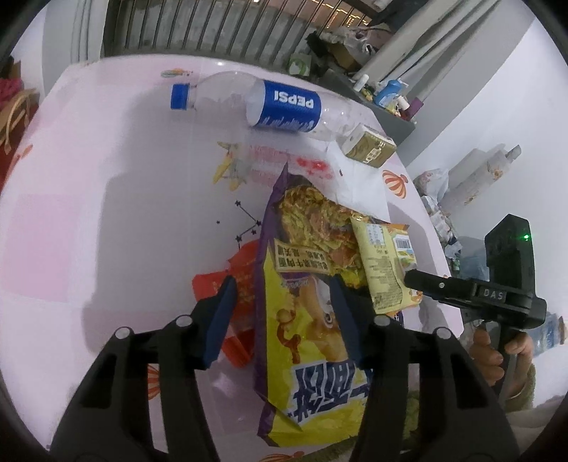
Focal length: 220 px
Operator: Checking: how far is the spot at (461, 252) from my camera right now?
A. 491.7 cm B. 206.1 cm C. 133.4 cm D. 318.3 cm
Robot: C
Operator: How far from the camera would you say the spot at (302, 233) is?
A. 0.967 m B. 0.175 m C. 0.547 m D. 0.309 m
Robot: B
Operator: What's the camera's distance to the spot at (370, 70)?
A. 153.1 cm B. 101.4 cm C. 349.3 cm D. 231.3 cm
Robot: B
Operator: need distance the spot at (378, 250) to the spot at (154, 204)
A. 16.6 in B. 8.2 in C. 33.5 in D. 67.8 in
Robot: B
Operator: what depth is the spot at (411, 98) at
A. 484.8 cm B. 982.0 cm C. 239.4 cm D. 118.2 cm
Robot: D
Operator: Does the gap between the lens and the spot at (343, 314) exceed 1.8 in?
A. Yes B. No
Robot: A
